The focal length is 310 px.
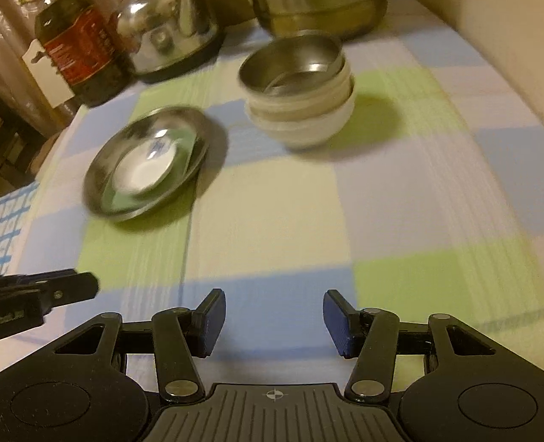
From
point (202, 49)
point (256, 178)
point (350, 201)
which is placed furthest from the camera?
point (202, 49)

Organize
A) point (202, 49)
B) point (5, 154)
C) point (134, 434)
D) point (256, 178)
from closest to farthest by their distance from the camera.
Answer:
point (134, 434), point (256, 178), point (202, 49), point (5, 154)

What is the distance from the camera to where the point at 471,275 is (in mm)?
233

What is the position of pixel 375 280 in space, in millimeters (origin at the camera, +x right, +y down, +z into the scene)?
(88, 51, 260)

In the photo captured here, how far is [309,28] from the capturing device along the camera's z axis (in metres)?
0.458

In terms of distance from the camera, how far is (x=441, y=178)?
0.293 meters

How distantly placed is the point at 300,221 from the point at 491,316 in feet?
0.666

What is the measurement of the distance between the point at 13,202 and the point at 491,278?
64.89 inches

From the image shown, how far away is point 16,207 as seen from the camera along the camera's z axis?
107.3 cm

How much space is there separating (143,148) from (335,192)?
299 mm

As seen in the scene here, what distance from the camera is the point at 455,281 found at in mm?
235

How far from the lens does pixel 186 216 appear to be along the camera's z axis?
14.41 inches

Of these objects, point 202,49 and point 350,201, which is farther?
point 202,49

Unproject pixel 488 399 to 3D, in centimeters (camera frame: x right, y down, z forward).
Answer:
(4.4, 3.6, 4.6)

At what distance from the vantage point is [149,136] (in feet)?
1.507

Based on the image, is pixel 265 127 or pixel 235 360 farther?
pixel 265 127

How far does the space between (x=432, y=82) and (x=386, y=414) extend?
45.0 cm

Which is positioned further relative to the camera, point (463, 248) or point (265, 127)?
point (265, 127)

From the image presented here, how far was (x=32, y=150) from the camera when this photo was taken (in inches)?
73.12

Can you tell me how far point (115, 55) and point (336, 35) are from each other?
483mm

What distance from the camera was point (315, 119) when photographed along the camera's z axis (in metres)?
0.297

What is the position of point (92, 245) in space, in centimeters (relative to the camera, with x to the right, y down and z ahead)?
(-24.7, 3.3, 38.7)

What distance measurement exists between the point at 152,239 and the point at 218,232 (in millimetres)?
90
